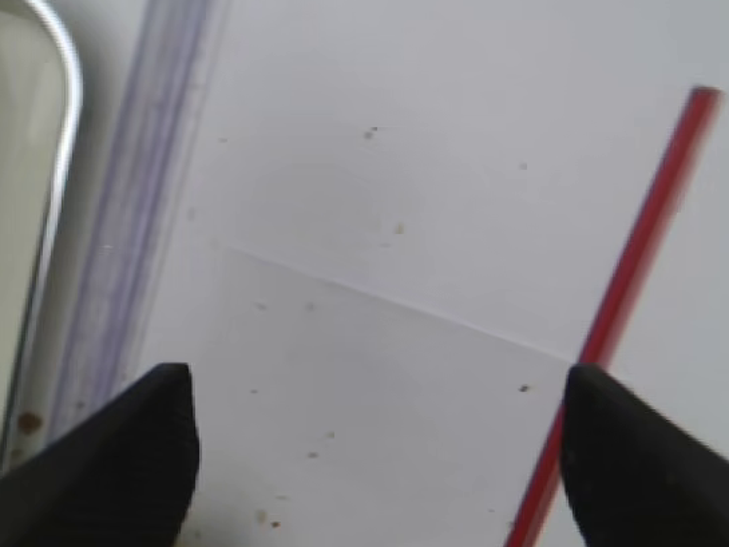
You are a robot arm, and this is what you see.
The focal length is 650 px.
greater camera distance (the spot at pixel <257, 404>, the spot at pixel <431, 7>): the spot at pixel <257, 404>
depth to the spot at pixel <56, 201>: 203 millimetres
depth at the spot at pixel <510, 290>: 230 millimetres
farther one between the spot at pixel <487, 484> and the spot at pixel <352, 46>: the spot at pixel <487, 484>
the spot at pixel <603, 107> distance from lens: 212 millimetres
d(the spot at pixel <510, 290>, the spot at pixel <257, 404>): 98 millimetres
